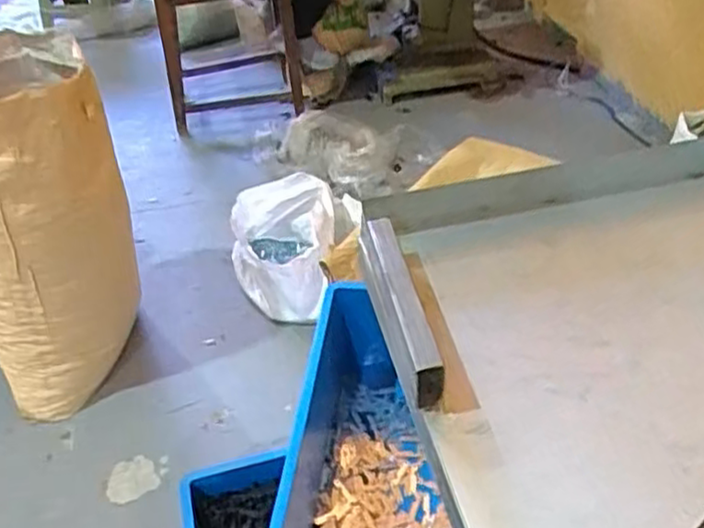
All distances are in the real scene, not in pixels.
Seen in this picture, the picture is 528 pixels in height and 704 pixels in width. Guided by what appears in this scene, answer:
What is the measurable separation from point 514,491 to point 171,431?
1.215m

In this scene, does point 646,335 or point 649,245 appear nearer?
point 646,335

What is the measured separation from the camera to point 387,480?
113.8cm

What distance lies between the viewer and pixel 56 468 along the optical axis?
4.753 feet

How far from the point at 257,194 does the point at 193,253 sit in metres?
0.276

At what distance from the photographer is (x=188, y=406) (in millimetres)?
1576

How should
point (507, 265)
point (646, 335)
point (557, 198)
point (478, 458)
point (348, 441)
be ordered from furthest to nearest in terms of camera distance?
point (348, 441)
point (557, 198)
point (507, 265)
point (646, 335)
point (478, 458)

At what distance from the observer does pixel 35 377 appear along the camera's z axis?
1.516 meters

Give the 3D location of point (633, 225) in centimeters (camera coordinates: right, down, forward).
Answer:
(25.8, -3.5, 66.1)

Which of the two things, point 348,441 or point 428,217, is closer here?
point 428,217

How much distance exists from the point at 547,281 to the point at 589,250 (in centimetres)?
7.1

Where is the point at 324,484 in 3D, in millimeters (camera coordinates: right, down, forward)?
(-43, 344, 1128)

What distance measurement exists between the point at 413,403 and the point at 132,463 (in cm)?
110.1

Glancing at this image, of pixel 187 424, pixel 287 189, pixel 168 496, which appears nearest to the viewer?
pixel 168 496

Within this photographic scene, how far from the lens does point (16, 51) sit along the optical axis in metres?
1.445

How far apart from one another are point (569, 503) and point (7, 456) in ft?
4.411

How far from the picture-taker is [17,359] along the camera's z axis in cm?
150.2

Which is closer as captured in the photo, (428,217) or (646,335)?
(646,335)

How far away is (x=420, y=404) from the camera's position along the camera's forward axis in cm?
48.9

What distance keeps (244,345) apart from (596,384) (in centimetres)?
129.1

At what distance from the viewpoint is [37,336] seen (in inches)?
57.19

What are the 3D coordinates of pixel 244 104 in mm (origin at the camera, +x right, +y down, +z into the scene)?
(-411, -610, 2757)

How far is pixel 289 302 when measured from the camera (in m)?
1.778
